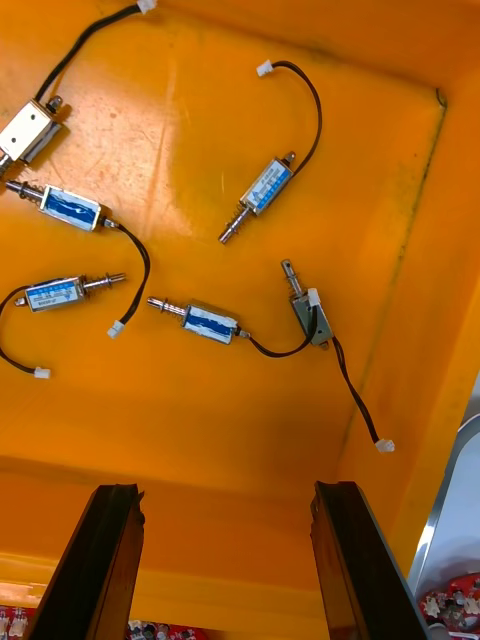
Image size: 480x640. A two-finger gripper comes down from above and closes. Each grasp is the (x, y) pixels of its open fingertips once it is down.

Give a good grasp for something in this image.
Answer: [[206, 352], [227, 293]]

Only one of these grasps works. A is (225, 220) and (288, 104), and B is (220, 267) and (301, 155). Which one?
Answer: B

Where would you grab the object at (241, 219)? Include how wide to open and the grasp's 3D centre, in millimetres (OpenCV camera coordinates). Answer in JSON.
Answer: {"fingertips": [[226, 183], [274, 227]], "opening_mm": 36, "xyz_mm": [11, -58, 220]}

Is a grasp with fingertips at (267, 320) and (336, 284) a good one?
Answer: Yes

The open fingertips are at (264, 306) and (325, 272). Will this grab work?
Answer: Yes

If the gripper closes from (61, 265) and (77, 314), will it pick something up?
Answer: Yes

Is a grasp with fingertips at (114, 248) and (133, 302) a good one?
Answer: No

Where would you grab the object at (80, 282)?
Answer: [[72, 252], [73, 327]]

